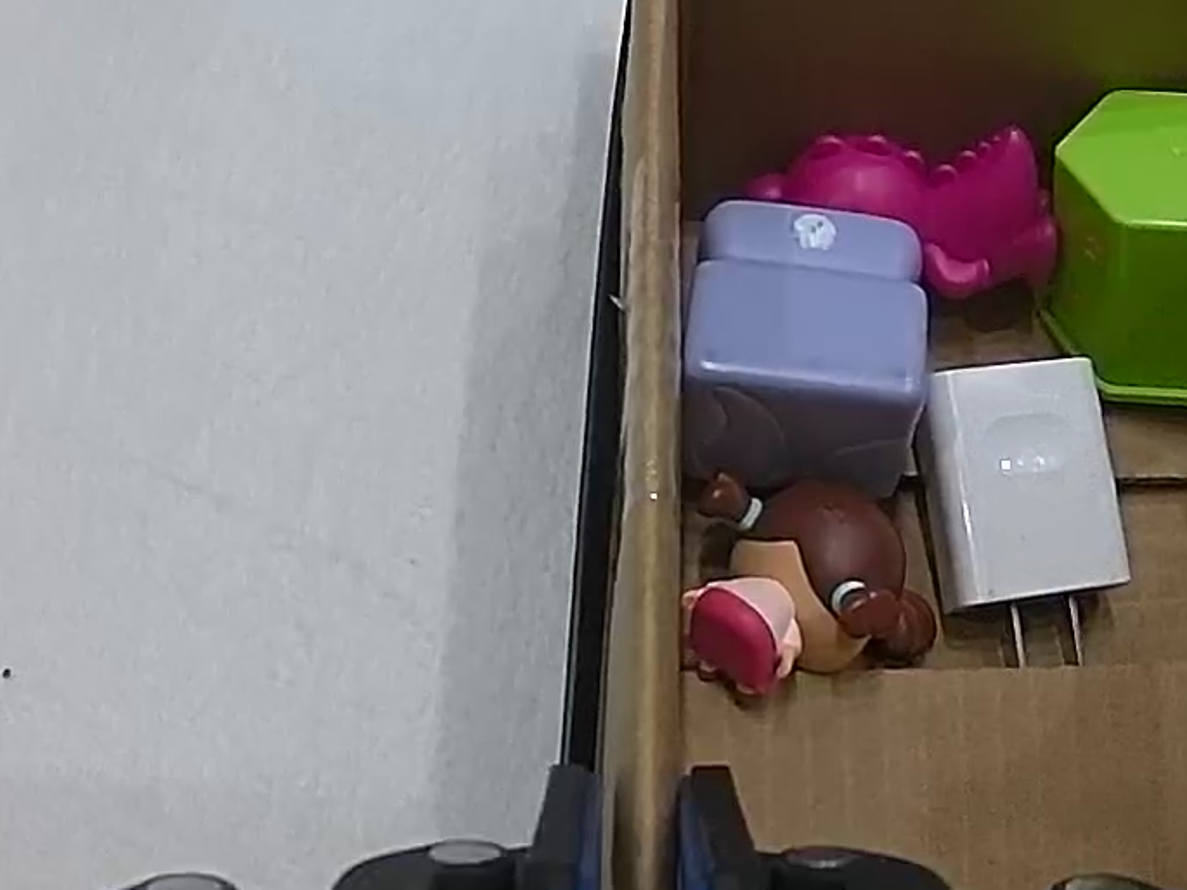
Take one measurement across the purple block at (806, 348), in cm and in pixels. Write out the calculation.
True size ≈ 4.8 cm
Opposite edges: (797, 480), (816, 212)
Apparent size = √((816 - 797)² + (480 - 212)²) = 269 px
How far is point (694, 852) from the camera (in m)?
0.115
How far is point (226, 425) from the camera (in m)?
0.261
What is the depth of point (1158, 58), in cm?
23.2
